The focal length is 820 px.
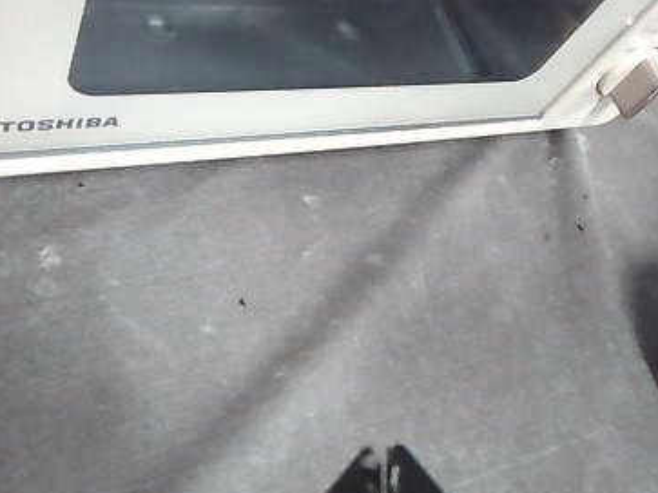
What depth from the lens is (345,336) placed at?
14.85 inches

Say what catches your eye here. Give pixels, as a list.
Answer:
- steamer (338, 2)

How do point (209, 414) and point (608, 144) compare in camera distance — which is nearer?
point (209, 414)

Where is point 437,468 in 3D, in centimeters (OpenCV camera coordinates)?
(4.9, 9.9, 36.3)

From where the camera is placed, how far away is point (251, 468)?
33.0 centimetres

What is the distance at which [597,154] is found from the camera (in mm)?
518

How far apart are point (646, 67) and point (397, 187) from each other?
146 mm

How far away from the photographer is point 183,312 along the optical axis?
35.1 centimetres

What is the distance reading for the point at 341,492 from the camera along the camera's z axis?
0.103 meters

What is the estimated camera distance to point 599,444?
406 mm

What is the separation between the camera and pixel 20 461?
29.8 cm

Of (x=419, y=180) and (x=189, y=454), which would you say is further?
(x=419, y=180)

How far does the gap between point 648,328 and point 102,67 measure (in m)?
0.329

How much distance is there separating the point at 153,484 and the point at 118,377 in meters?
0.044

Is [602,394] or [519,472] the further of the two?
[602,394]

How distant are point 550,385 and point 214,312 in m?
0.176

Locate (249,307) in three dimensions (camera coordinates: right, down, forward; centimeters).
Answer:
(-3.5, 2.7, 36.5)

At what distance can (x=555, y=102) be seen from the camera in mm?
448
